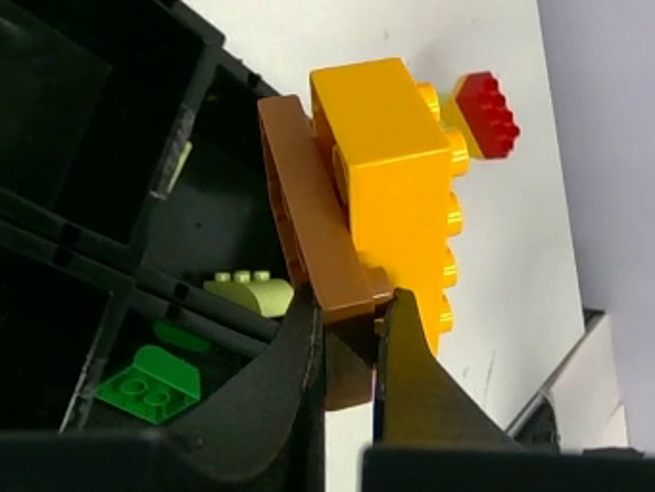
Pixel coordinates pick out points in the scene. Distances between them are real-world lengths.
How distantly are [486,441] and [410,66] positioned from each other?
565mm

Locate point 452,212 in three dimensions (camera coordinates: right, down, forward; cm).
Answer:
(2.4, -0.6, 14.2)

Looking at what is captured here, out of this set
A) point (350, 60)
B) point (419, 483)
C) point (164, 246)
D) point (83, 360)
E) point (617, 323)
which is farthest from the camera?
point (617, 323)

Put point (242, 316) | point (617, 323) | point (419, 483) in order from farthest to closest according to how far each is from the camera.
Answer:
point (617, 323), point (242, 316), point (419, 483)

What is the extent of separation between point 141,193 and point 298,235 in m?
0.203

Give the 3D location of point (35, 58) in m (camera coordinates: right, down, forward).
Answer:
(-0.139, -0.090, 0.368)

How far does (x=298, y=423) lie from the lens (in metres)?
0.085

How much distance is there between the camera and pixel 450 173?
13.3 centimetres

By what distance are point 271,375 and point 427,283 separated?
6.1cm

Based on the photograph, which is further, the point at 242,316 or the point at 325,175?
the point at 242,316

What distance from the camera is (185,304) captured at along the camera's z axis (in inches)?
13.72

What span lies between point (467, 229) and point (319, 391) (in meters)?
0.609

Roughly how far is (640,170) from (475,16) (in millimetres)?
287

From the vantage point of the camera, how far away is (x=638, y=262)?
0.872 metres

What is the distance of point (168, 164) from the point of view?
0.331 metres

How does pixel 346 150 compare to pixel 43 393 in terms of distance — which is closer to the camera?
pixel 346 150

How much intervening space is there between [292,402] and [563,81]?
826 mm

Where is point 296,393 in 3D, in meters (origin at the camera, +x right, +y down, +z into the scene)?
(-0.004, 0.018, 0.093)

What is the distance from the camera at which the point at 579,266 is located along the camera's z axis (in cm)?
92.2

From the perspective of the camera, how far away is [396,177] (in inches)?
5.13

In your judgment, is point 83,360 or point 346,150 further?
point 83,360

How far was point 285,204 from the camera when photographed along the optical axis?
0.151 metres

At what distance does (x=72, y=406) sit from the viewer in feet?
0.986
